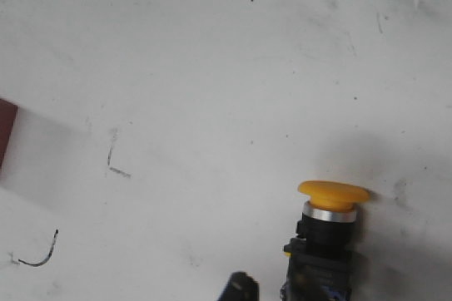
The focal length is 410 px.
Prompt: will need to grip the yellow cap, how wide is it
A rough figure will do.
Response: 16 millimetres

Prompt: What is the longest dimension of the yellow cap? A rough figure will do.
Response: 35 millimetres

